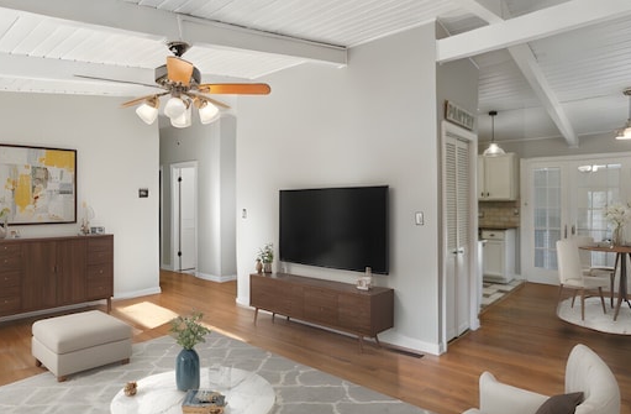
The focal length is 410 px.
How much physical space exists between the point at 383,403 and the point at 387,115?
102 inches

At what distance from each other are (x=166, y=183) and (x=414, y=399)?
6910 mm

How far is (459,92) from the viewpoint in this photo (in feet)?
14.1

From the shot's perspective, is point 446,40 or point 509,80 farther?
point 509,80

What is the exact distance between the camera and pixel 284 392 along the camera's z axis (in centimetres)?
303

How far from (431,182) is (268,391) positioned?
235cm

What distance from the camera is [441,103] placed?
390 cm

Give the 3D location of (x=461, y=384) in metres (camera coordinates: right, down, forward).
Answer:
(1.12, 1.37, 3.23)

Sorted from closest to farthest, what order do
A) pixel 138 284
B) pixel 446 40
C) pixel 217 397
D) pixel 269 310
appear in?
pixel 217 397
pixel 446 40
pixel 269 310
pixel 138 284

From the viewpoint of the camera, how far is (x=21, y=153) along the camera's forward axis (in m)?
4.79

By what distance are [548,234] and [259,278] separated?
3.55 meters

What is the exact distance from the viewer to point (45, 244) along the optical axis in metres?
4.61

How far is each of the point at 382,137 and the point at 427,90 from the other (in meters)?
0.61

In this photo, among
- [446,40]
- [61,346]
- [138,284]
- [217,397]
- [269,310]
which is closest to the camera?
[217,397]

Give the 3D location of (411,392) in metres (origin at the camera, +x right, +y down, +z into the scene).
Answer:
(0.71, 1.37, 3.08)

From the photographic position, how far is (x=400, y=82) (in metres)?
4.02

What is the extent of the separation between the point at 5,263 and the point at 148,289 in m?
2.10

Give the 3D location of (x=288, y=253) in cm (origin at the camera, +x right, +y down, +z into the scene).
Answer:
(-33, 56, 489)

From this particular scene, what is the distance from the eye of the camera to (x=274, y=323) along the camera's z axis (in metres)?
4.78

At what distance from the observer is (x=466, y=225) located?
15.1ft

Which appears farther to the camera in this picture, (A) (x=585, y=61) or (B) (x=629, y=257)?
(B) (x=629, y=257)

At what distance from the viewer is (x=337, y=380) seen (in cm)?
326

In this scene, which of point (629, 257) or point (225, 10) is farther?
point (629, 257)
